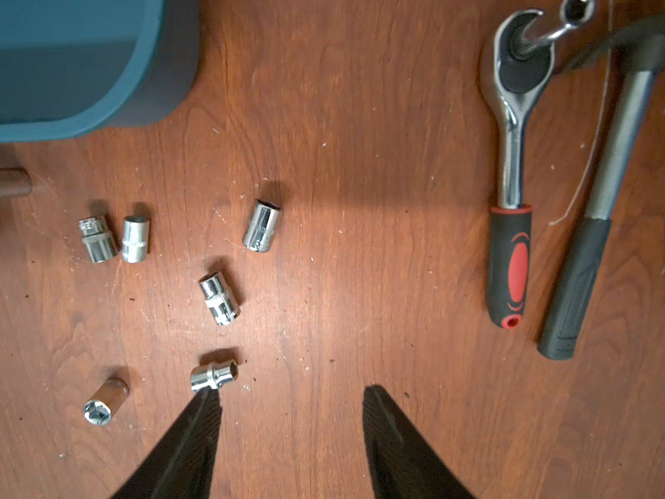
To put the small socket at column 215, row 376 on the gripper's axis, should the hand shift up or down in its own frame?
Down

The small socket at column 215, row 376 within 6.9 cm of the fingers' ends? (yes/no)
No

